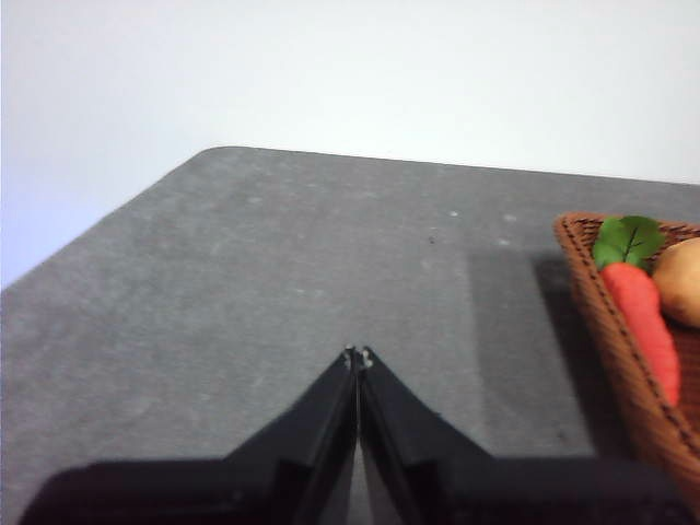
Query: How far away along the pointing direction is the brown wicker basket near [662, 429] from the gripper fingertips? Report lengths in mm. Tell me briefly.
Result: Estimated 64 mm.
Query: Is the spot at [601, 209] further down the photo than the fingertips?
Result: No.
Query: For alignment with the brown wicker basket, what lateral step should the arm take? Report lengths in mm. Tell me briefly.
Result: Approximately 133 mm right.
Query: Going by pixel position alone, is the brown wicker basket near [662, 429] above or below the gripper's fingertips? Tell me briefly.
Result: The brown wicker basket near [662, 429] appears below the gripper's fingertips in the picture.
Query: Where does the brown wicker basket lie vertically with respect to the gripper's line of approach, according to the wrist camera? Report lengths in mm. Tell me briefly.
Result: Just 73 mm down.
